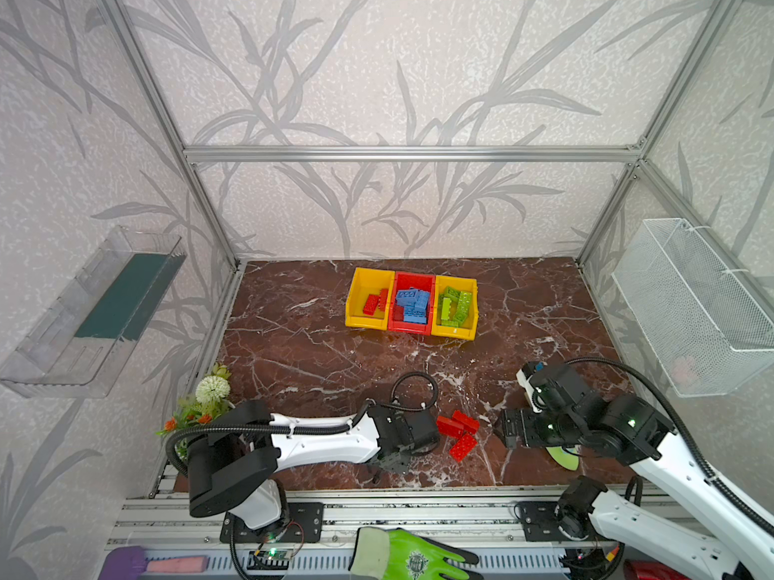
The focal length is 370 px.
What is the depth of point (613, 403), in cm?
51.5
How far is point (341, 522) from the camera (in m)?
0.76
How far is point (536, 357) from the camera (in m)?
1.00
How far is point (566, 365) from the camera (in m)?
0.55
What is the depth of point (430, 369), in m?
0.98
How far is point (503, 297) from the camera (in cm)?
113.6
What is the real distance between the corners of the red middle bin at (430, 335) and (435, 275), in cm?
18.5
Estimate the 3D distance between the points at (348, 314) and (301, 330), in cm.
14.8
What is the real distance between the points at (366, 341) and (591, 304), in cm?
69.4
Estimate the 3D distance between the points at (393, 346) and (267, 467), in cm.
62.1
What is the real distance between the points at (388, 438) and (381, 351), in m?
0.44
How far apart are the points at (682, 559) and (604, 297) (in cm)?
80.0
